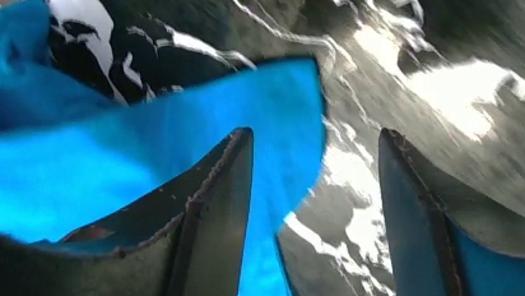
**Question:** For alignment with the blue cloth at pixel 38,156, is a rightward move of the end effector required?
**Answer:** No

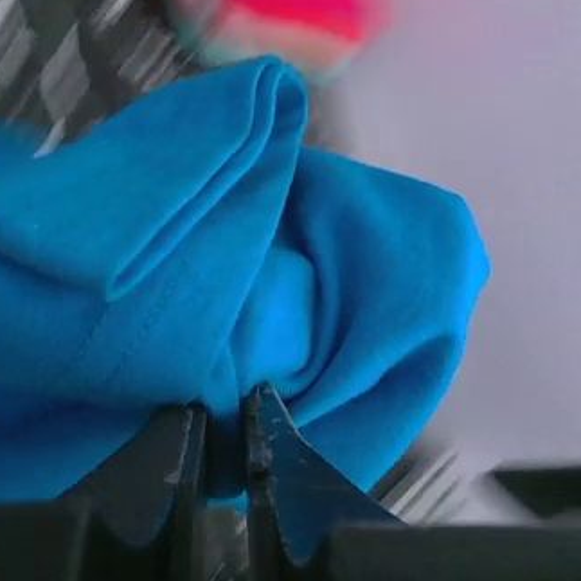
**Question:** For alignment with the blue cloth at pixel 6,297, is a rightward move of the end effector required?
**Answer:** No

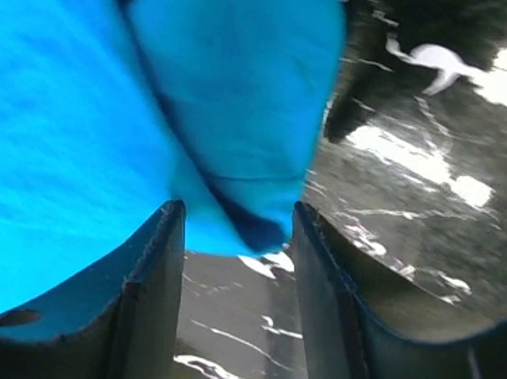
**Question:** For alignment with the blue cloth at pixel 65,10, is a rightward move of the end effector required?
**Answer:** No

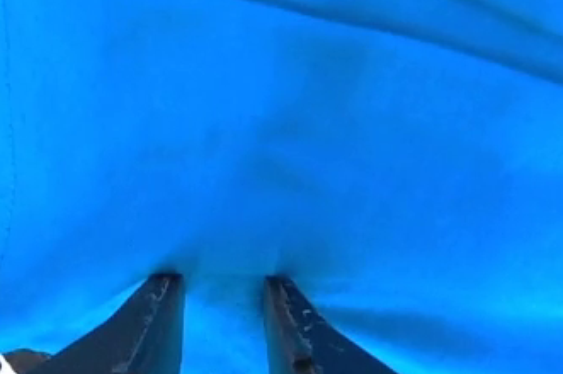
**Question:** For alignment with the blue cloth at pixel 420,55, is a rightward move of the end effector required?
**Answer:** Yes

